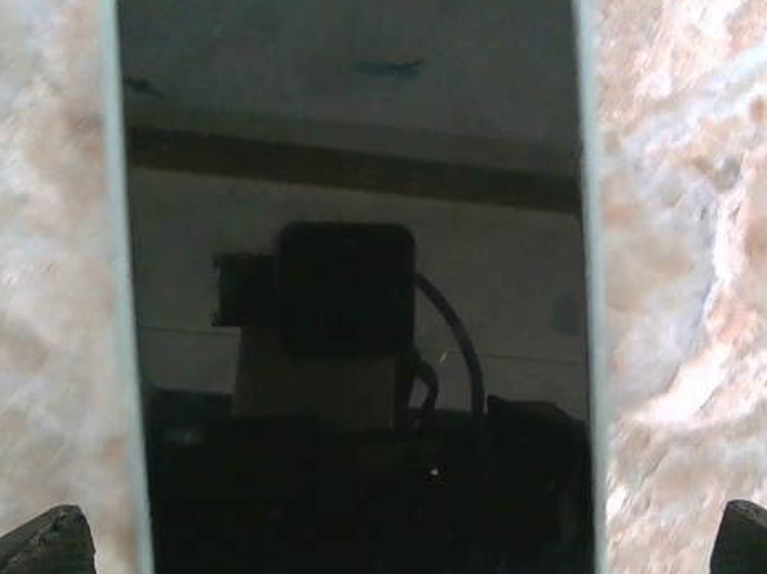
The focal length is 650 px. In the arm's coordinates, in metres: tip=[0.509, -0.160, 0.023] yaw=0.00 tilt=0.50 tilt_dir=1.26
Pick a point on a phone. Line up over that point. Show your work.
Phone: pixel (354, 330)
Where the gripper would land: (396, 529)
Offset right in the picture ≈ -0.006 m
Offset up in the picture ≈ 0.031 m
Picture right, in the arm's axes = (cos(yaw), sin(yaw)) = (cos(0.00), sin(0.00)) = (1.000, 0.000)
Picture up, in the arm's axes = (-sin(yaw), cos(yaw)) = (0.000, 1.000)
Move = offset right * picture right + offset up * picture up = -0.006 * (1.000, 0.000) + 0.031 * (0.000, 1.000) = (-0.006, 0.031) m
Target = tip + move = (0.509, -0.160) + (-0.006, 0.031) = (0.503, -0.129) m
Distance to move = sqrt((-0.006)^2 + 0.031^2) = 0.032 m
Lined up to begin with (within 0.02 m)? 0.032 >= 0.02, so no
